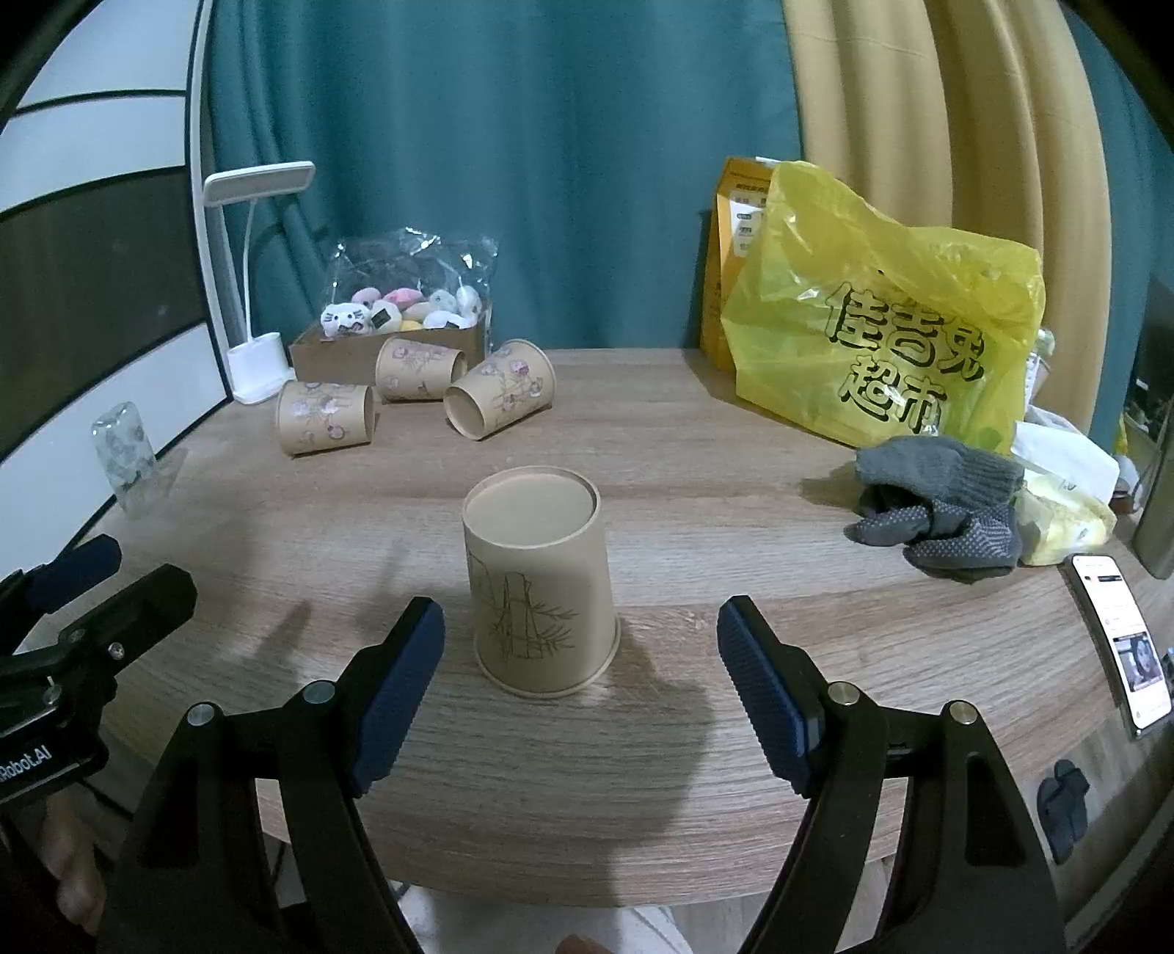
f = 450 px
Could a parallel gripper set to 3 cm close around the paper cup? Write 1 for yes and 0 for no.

0

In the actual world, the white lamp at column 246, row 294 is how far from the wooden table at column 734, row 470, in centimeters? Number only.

66.7

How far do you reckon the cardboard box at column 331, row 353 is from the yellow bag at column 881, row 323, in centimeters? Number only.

59.8

